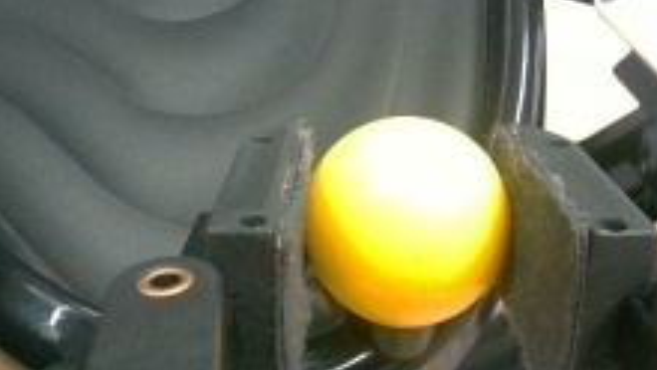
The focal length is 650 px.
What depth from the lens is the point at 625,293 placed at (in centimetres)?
7.3

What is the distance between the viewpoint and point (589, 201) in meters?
0.078

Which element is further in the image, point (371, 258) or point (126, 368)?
point (371, 258)

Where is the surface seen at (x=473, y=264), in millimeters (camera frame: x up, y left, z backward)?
(-11, -20, -89)

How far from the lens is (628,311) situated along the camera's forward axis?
0.073 meters

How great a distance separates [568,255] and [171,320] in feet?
0.147

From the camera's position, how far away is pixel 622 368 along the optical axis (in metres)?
0.074

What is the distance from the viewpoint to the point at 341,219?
90mm

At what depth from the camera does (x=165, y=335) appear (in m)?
0.064

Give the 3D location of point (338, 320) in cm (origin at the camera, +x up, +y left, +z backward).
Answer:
(-2.0, -0.2, -9.8)

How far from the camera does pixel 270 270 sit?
75 mm

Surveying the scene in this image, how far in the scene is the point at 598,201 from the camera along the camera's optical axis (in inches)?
3.06

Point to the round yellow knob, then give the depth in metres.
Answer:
(404,219), 0.087 metres

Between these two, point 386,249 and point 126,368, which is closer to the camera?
point 126,368

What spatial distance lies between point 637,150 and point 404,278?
123mm

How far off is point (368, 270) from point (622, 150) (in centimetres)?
12.7

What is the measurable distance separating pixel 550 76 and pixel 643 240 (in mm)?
363
